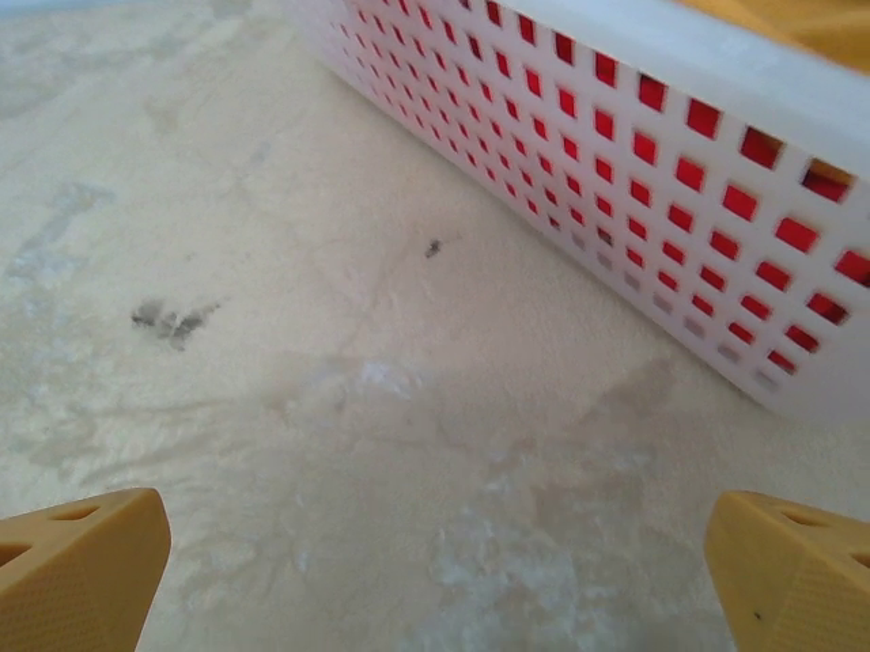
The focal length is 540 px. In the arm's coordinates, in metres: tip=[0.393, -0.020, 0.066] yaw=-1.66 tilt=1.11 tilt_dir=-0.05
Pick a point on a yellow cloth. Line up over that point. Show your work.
Yellow cloth: pixel (832, 27)
Spot straight below the gripper: (453, 578)
Offset right in the picture ≈ 0.138 m
Offset up in the picture ≈ 0.166 m
Picture right, in the arm's axes = (cos(yaw), sin(yaw)) = (cos(-1.66), sin(-1.66)) = (-0.089, -0.996)
Picture up, in the arm's axes = (-sin(yaw), cos(yaw)) = (0.996, -0.089)
Move = offset right × picture right + offset up × picture up = 0.138 × (-0.089, -0.996) + 0.166 × (0.996, -0.089) = (0.153, -0.152) m
Goal = tip + move = (0.393, -0.020) + (0.153, -0.152) = (0.546, -0.172) m
Length of the move = √(0.153² + (-0.152)²) = 0.216 m
Lined up before moving (within 0.02 m)? 0.216 ≥ 0.02, so no
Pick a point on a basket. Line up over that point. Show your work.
Basket: pixel (657, 136)
Spot straight below the gripper: (453, 578)
Offset right in the picture ≈ 0.042 m
Offset up in the picture ≈ 0.055 m
Picture right, in the arm's axes = (cos(yaw), sin(yaw)) = (cos(-1.66), sin(-1.66)) = (-0.089, -0.996)
Picture up, in the arm's axes = (-sin(yaw), cos(yaw)) = (0.996, -0.089)
Move = offset right × picture right + offset up × picture up = 0.042 × (-0.089, -0.996) + 0.055 × (0.996, -0.089) = (0.051, -0.047) m
Goal = tip + move = (0.393, -0.020) + (0.051, -0.047) = (0.444, -0.067) m
Length of the move = √(0.051² + (-0.047)²) = 0.069 m
Lined up before moving (within 0.02 m)? 0.069 ≥ 0.02, so no
